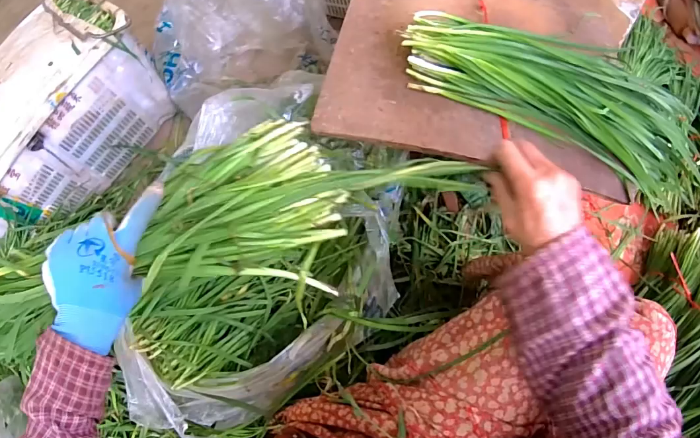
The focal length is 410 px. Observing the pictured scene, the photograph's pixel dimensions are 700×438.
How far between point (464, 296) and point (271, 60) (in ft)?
2.404

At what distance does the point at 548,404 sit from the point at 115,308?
0.411 metres

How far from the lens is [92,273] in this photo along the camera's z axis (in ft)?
0.897

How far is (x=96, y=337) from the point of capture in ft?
0.914

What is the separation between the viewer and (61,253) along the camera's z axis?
0.270 m

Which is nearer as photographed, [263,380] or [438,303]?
[263,380]

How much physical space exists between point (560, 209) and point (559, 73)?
24.0 cm

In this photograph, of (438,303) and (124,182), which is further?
(124,182)

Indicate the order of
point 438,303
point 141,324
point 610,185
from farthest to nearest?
1. point 438,303
2. point 141,324
3. point 610,185

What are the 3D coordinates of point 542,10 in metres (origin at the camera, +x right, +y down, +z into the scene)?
(0.313, -0.336, 0.532)

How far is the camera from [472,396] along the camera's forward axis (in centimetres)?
37.0

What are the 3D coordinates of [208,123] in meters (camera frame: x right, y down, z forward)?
(-0.197, -0.140, 0.543)

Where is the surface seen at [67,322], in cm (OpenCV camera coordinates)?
(-23.6, 8.1, 27.3)

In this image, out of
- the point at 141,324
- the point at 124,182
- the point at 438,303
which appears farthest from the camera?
the point at 124,182

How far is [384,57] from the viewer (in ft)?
1.701

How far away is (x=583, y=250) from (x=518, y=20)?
0.412 metres

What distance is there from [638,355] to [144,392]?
2.133ft

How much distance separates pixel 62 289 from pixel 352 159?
0.441m

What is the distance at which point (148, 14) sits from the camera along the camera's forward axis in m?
1.150

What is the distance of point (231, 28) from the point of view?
87.0 cm

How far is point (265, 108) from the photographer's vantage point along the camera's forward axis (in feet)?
1.723

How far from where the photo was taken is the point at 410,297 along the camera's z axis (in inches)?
24.89
